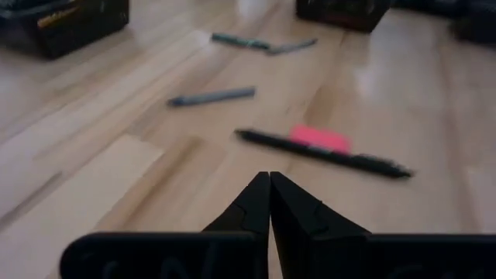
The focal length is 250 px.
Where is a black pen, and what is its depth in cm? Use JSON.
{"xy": [322, 153], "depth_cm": 20.5}
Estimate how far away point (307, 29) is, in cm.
40.1
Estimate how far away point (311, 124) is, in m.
0.238
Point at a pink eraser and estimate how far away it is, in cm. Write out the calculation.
Position in the image: (319, 139)
Edge pixels: (290, 131), (349, 144)
Apparent size = √((349 − 290)² + (144 − 131)²) = 60 px
Actual size ≈ 5.2 cm
Distance from the camera = focal length × actual size ÷ apparent size = 250 × 5.2 ÷ 60 = 21.7 cm
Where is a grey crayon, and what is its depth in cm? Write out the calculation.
Position in the image: (211, 96)
Edge pixels: (167, 103), (255, 91)
Apparent size = √((255 − 167)² + (103 − 91)²) = 89 px
Actual size ≈ 8.9 cm
Distance from the camera = focal length × actual size ÷ apparent size = 250 × 8.9 ÷ 89 = 25.0 cm
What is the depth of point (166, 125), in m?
0.221
